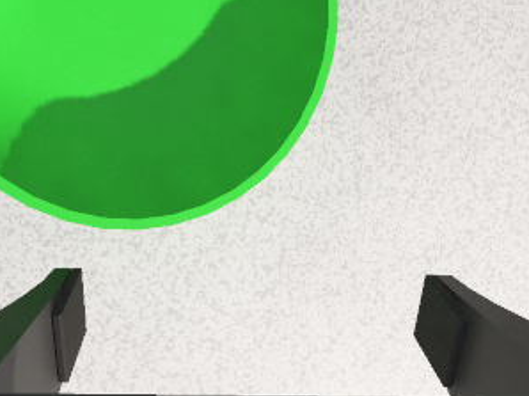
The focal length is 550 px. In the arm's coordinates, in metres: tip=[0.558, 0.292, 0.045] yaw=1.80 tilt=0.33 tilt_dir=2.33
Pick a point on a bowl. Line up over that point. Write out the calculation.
Bowl: pixel (112, 34)
Going straight down, the gripper lands at: (166, 215)
Gap right in the image ≈ -0.016 m
Gap up in the image ≈ 0.054 m
Image right, in the arm's axes = (cos(yaw), sin(yaw)) = (cos(1.80), sin(1.80)) = (-0.227, 0.974)
Image up, in the arm's axes = (-sin(yaw), cos(yaw)) = (-0.974, -0.227)
Move = gap right × image right + gap up × image up = -0.016 × (-0.227, 0.974) + 0.054 × (-0.974, -0.227) = (-0.049, -0.028) m
New position = tip + move = (0.558, 0.292) + (-0.049, -0.028) = (0.509, 0.264) m
Length of the move = √((-0.049)² + (-0.028)²) = 0.056 m
Lined up already (within 0.02 m)? 0.056 ≥ 0.02, so no
